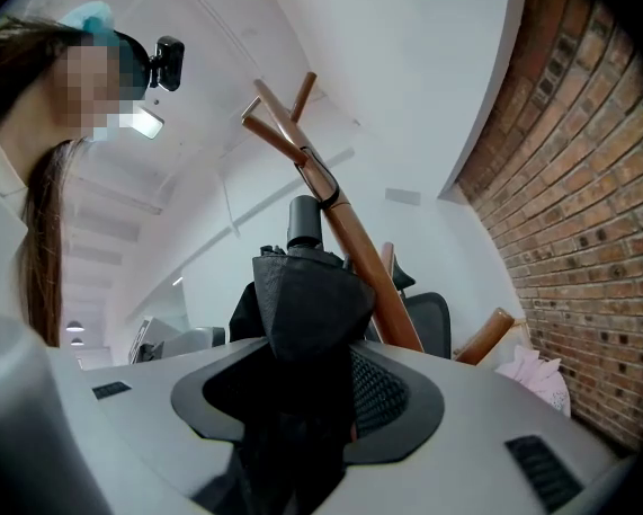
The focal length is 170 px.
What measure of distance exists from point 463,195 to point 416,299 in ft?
2.16

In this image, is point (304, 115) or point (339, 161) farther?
point (304, 115)

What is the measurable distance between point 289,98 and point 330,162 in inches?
39.59

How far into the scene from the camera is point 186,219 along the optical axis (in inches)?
66.37

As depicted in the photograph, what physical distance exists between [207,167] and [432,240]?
96.46 inches

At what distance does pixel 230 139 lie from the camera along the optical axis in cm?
162.3

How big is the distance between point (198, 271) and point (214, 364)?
188.5cm

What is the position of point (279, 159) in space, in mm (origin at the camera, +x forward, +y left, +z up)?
(1382, 371, 890)

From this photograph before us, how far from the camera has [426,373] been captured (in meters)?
0.06

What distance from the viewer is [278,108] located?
0.782ft

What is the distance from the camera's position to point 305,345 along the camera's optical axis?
0.291 ft

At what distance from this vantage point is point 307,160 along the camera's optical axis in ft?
0.61

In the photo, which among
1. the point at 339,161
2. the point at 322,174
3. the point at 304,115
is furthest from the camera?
the point at 304,115

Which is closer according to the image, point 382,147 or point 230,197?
point 382,147

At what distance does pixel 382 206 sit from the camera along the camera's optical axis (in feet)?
3.44

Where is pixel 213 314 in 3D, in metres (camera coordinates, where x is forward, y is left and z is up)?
(1.347, 0.980, -0.532)

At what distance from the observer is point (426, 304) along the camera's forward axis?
61.2cm

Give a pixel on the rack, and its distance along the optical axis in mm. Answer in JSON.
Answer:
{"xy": [347, 225], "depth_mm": 158}

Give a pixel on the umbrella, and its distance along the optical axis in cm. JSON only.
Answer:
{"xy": [307, 304], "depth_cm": 9.3}
